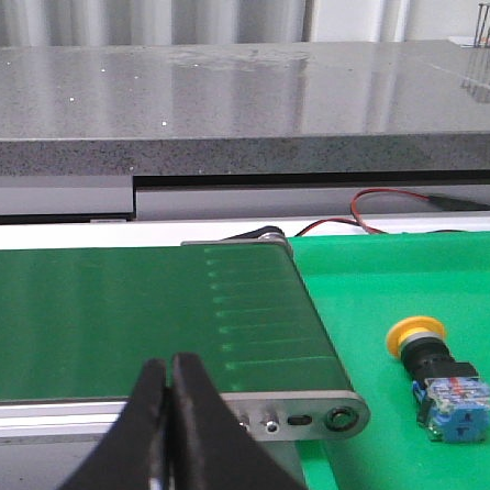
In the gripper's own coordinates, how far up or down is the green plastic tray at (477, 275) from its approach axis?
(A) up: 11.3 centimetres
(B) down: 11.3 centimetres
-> (B) down: 11.3 centimetres
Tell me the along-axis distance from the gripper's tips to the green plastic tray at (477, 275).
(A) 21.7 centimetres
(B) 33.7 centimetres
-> (B) 33.7 centimetres
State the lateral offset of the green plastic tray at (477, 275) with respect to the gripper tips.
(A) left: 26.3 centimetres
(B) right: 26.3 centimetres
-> (B) right: 26.3 centimetres
